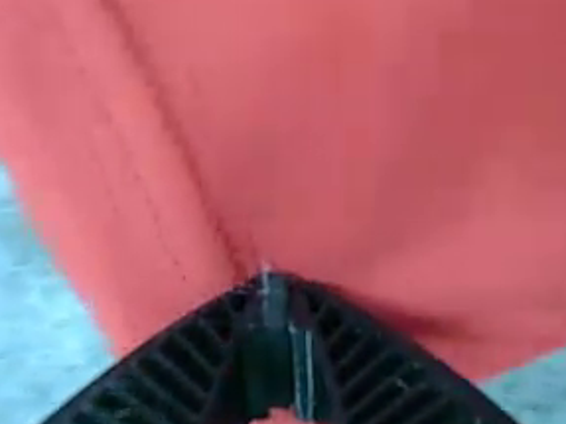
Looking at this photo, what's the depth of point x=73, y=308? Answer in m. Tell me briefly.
Relative to the camera, point x=73, y=308 sits at a depth of 0.13 metres.

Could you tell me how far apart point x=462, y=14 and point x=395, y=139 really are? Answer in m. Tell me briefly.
The segment joining point x=462, y=14 and point x=395, y=139 has a length of 0.02 metres.

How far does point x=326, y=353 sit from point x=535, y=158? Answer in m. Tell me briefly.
Measured in 3D, the distance from point x=535, y=158 to point x=326, y=353 is 0.04 metres.

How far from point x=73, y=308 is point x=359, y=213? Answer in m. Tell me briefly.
The vector from point x=359, y=213 to point x=73, y=308 has a length of 0.04 metres.

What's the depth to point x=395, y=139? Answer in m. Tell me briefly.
From where the picture was taken, point x=395, y=139 is about 0.11 metres away.

